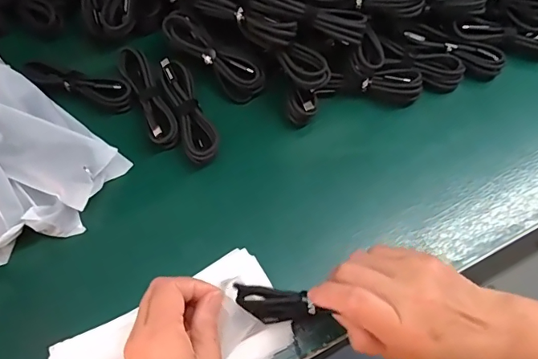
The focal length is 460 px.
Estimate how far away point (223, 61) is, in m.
0.44
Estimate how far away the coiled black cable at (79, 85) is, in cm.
44.8
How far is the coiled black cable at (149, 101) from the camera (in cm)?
44.3
